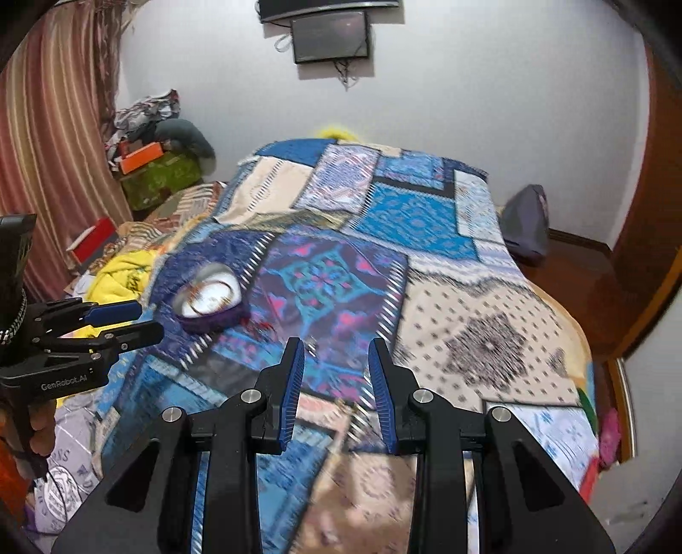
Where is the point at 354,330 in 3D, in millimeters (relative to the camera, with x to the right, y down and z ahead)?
(25, 55, 294)

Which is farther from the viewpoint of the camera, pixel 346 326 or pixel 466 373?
pixel 346 326

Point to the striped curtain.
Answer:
(46, 141)

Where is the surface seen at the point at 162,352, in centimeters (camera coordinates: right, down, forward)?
(-21.1, 8.7, 27.0)

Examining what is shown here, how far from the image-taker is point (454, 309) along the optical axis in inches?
11.56

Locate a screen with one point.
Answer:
[330, 36]

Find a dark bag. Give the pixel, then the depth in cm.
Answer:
[526,222], 109.0 cm

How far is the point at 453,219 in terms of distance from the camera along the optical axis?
0.57 metres

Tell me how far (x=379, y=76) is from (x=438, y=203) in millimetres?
966

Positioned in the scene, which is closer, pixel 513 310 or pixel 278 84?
pixel 513 310

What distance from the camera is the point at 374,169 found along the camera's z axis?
0.68 metres

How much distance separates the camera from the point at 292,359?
0.332 ft

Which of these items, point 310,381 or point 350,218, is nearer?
point 310,381

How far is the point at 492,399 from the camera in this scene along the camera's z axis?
181 mm

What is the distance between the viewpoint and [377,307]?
304 mm

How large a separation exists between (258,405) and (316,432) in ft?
0.57

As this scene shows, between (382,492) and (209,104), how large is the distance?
1.94m

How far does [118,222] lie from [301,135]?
140.6 centimetres

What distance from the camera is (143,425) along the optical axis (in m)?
0.20

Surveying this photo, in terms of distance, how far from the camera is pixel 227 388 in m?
0.25
